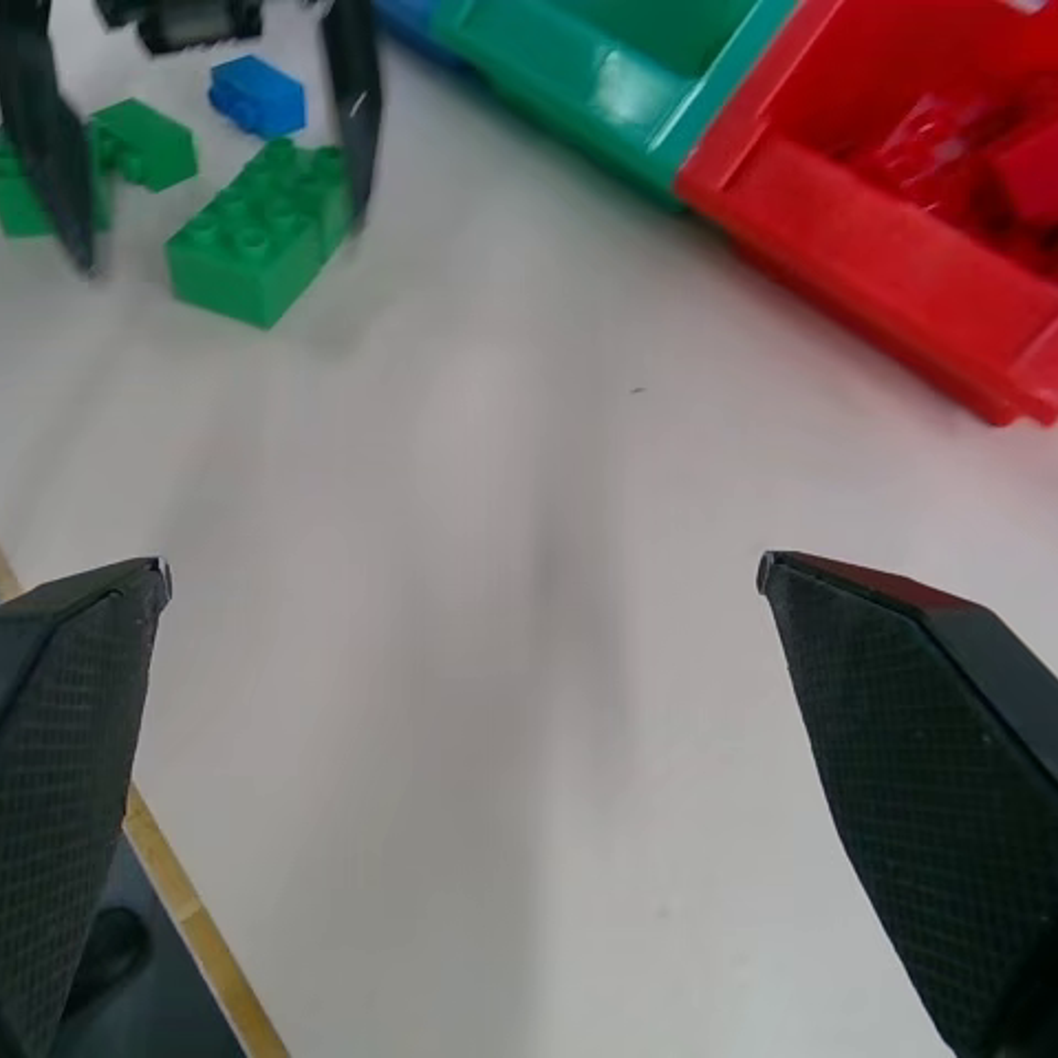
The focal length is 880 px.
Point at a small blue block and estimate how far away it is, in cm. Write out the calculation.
Location: (258, 93)
Endpoints: (212, 70), (304, 126)
Size in pixels = sqrt((304 - 212)**2 + (126 - 70)**2) = 108 px
Real size ~ 3.6 cm
Distance = focal length * real size / size in pixels = 880 * 3.6 / 108 = 29.3 cm
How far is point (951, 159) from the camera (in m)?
0.233
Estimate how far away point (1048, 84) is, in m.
0.280
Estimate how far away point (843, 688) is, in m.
0.085
